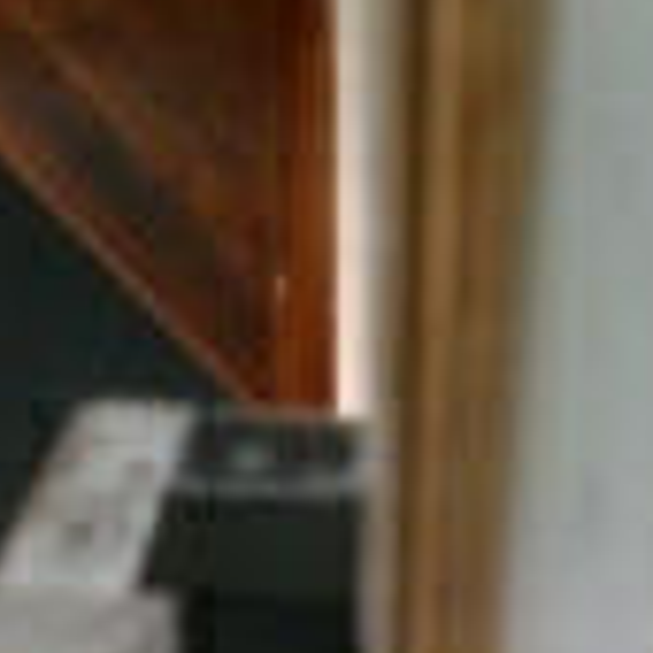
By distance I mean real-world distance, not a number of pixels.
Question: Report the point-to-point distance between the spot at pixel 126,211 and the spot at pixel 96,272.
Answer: They're about 26.0 cm apart.

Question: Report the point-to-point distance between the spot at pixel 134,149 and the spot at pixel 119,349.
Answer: They're about 26.8 cm apart.

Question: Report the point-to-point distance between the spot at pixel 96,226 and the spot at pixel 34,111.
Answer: They're about 3.9 cm apart.

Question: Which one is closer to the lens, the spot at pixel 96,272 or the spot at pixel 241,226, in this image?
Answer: The spot at pixel 241,226 is closest.

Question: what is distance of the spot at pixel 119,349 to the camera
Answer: Somewhere near 61.6 cm.

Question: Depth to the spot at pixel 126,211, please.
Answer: Roughly 35.9 cm from the viewpoint.

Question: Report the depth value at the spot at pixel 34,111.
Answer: That's 36.1 cm.

